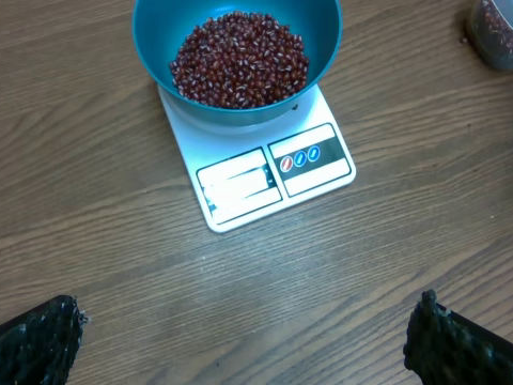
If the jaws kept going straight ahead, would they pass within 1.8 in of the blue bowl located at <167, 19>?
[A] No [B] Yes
A
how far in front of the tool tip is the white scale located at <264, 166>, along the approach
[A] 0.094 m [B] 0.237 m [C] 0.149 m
B
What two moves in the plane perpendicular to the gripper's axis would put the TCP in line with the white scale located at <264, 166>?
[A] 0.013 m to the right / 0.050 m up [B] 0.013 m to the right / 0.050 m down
B
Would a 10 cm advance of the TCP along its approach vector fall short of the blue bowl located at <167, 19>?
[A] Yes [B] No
A
